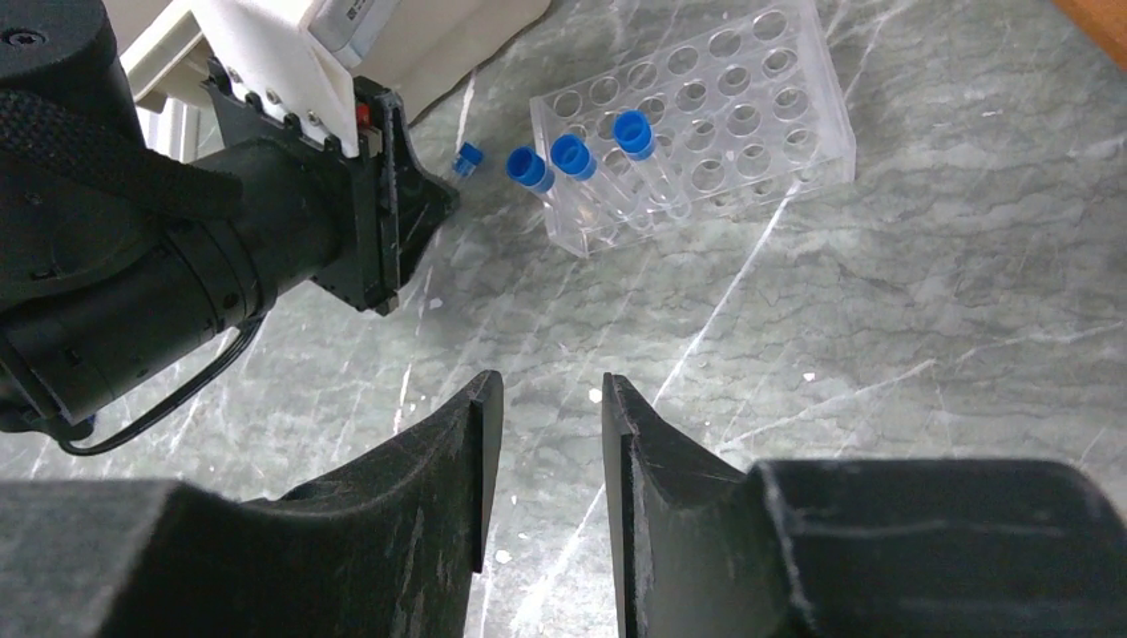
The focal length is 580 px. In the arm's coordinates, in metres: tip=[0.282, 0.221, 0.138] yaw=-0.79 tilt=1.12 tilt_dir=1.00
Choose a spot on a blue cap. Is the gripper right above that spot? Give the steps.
Blue cap: at (573, 158)
Going straight down, the gripper lands at: (679, 409)
Offset right in the image ~ -0.015 m
Offset up in the image ~ 0.088 m
Image right, in the arm's axes = (cos(yaw), sin(yaw)) = (cos(-0.79), sin(-0.79)) = (0.704, -0.710)
Image up, in the arm's axes = (-sin(yaw), cos(yaw)) = (0.710, 0.704)
Move = offset right * image right + offset up * image up = -0.015 * (0.704, -0.710) + 0.088 * (0.710, 0.704) = (0.052, 0.073) m
Goal = tip + move = (0.282, 0.221) + (0.052, 0.073) = (0.334, 0.294) m
Distance to move = sqrt(0.052**2 + 0.073**2) = 0.090 m
Lined up (within 0.02 m)? 0.090 >= 0.02, so no
